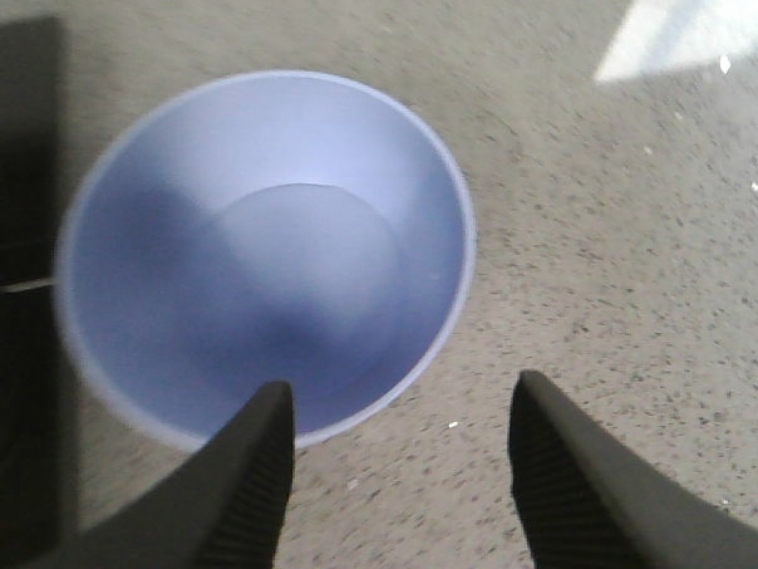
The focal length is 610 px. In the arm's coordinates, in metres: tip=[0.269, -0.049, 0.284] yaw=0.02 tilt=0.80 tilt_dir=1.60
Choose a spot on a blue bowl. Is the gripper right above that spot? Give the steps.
Blue bowl: at (274, 229)
Spot straight below the gripper: (414, 489)
Error right in the picture ~ -0.064 m
Error up in the picture ~ 0.119 m
Picture right, in the arm's axes = (cos(yaw), sin(yaw)) = (cos(0.02), sin(0.02)) = (1.000, 0.020)
Picture up, in the arm's axes = (-sin(yaw), cos(yaw)) = (-0.020, 1.000)
Move = error right * picture right + error up * picture up = -0.064 * (1.000, 0.020) + 0.119 * (-0.020, 1.000) = (-0.066, 0.118) m
Goal = tip + move = (0.269, -0.049) + (-0.066, 0.118) = (0.203, 0.069) m
Length of the move = sqrt((-0.066)**2 + 0.118**2) = 0.135 m
Lined up (within 0.02 m)? 0.135 >= 0.02, so no
